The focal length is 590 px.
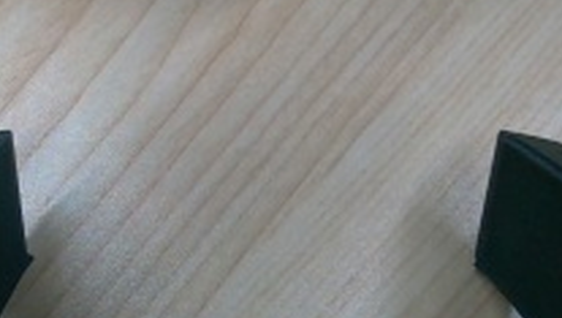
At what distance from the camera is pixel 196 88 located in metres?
0.117

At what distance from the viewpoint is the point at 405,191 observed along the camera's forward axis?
0.112 metres

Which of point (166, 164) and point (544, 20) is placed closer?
point (166, 164)

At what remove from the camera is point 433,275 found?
4.17 inches

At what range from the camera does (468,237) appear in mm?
110

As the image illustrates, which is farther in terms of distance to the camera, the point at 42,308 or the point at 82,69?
the point at 82,69

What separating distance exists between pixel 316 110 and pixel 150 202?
0.037 meters

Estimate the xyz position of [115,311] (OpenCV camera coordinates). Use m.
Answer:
(-0.028, 0.026, 0.096)

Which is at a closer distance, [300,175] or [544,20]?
[300,175]

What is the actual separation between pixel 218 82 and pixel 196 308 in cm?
4.5

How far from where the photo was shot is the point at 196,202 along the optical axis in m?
0.106

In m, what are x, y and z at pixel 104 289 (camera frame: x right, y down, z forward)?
(-0.030, 0.022, 0.098)

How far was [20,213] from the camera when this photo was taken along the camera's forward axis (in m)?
0.092

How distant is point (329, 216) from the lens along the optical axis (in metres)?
0.108

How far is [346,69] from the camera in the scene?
123 millimetres

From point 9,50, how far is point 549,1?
0.116m

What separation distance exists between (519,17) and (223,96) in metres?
0.067

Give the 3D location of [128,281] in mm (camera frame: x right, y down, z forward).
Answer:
(-26, 21, 99)

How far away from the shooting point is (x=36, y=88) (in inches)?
4.44
